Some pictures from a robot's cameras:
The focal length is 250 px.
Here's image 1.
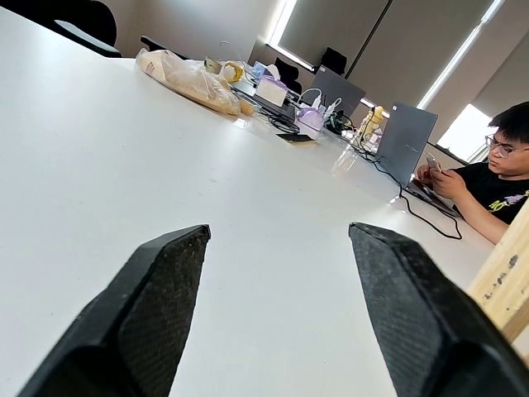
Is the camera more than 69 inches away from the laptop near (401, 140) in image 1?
no
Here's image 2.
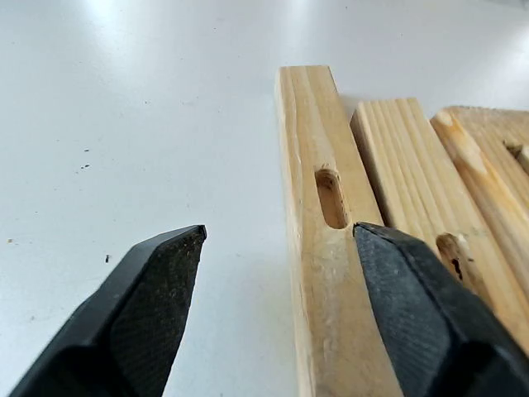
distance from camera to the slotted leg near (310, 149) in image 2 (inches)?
5.0 inches
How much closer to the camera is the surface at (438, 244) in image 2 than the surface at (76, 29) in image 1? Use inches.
25.5 inches
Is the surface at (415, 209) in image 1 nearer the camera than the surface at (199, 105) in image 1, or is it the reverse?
the surface at (199, 105) in image 1
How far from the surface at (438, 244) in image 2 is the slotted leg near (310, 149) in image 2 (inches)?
2.8 inches
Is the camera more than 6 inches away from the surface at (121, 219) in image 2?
no
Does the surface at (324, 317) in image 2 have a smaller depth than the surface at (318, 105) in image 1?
yes
